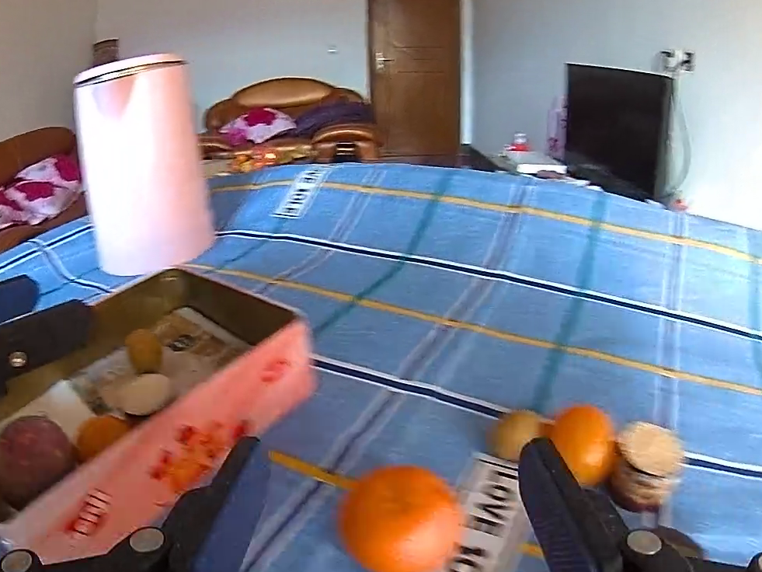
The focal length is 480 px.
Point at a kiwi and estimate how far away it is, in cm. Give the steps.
Location: (515, 431)
Edge pixels: (491, 455), (536, 413)
Size in the image = √((536 - 491)² + (455 - 413)²) = 62 px
True size ≈ 3.0 cm
Depth = focal length · true size / size in the image = 480 · 3.0 / 62 = 23.2 cm
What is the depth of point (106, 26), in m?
3.241
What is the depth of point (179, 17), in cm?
336.3
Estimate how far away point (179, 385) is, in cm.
28.0
